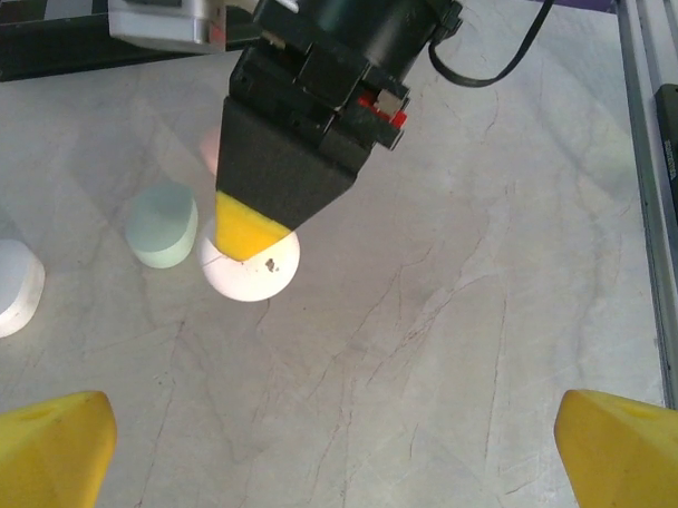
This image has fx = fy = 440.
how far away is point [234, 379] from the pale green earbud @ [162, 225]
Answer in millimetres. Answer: ~107 millimetres
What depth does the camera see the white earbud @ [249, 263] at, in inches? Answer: ~8.2 inches
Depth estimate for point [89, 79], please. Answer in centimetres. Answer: ~39.8 centimetres
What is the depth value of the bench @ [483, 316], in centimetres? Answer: ~27.3 centimetres
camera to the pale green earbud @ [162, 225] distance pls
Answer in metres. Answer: ~0.275 metres
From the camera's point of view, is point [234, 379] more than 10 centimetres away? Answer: yes
